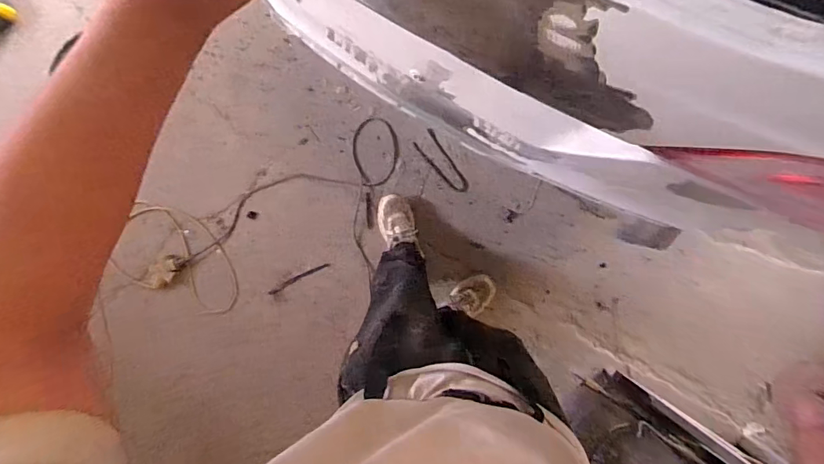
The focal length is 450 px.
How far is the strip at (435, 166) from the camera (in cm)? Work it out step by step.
Edges: (426, 130), (467, 190)
Actual span ≈ 23.3 cm
Span in pixels = √((467 − 426)² + (190 − 130)²) = 73 px
Depth = focal length × actual span / span in pixels = 450 × 23.3 / 73 = 143.6 cm
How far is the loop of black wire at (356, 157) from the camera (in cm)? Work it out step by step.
Edges: (373, 116), (373, 188)
Actual span ≈ 22.9 cm
Span in pixels = 188 − 116 = 72 px
Depth = focal length × actual span / span in pixels = 450 × 22.9 / 72 = 143.1 cm
